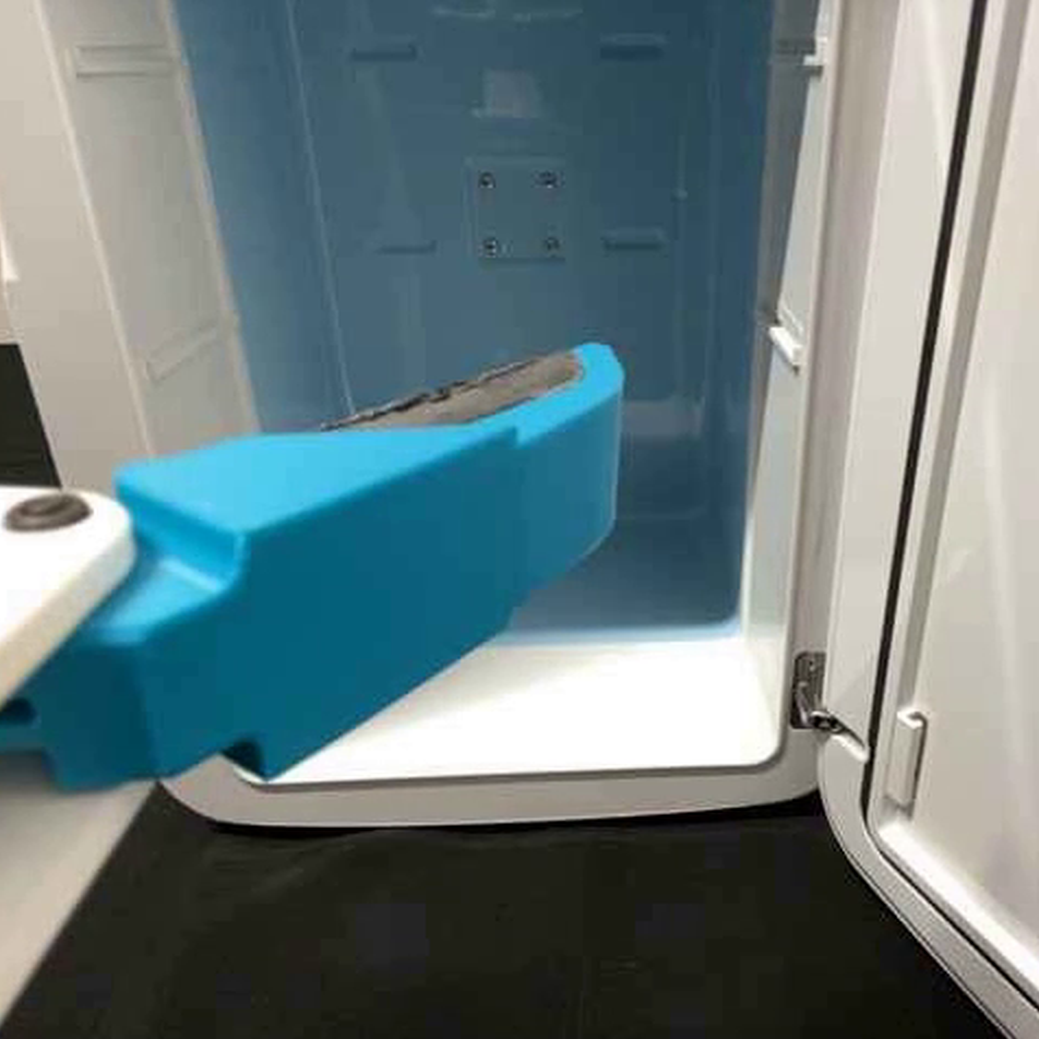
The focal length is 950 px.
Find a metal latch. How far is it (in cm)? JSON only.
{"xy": [806, 673], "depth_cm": 34.2}
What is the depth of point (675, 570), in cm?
48.6
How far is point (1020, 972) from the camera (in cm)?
26.4
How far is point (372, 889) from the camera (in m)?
0.355
